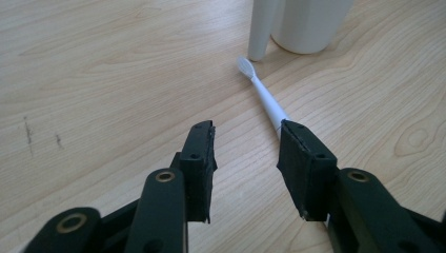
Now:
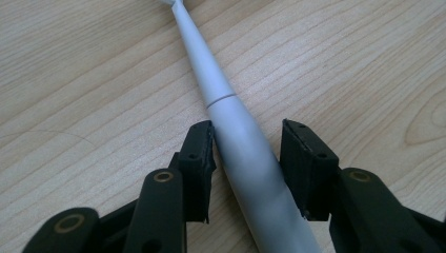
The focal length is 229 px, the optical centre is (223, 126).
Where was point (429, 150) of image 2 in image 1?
[411, 160]
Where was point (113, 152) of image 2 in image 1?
[218, 156]
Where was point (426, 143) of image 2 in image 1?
[408, 156]
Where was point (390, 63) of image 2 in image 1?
[377, 111]
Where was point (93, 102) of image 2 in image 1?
hidden
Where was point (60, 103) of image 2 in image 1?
[185, 128]
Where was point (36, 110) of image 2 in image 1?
[171, 131]
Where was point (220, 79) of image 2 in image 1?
[283, 114]
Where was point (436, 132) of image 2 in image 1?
[412, 149]
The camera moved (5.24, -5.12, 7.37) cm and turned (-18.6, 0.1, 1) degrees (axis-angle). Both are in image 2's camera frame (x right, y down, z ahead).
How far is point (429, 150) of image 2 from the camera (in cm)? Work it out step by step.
Same point in image 1: (411, 160)
Lens distortion: small
Without the rotation = (411, 160) rotated by (18.6, -0.1, -1) degrees = (412, 82)
Parallax in y = 82 - 150 = -68 px
Pixels from centre = 82 - 126 = -44 px
Depth = (focal length * move down - pixels from centre * move ahead) / parallax = (229 * (-5.12) - (-44) * 7.37) / (-68) = (-1172.48 - (-324.28)) / (-68) = -848.2 / (-68) = 12.5 cm
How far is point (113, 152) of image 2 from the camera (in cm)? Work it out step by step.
Same point in image 1: (218, 156)
Lens distortion: small
Without the rotation = (218, 156) rotated by (18.6, -0.1, -1) degrees = (217, 81)
Parallax in x = 217 - 113 = 104 px
Pixels from centre = 217 - 223 = -6 px
Depth = (focal length * move right - pixels from centre * move ahead) / parallax = (229 * 5.24 - (-6) * 7.37) / 104 = (1199.96 - (-44.22)) / 104 = 1244.18 / 104 = 12.0 cm
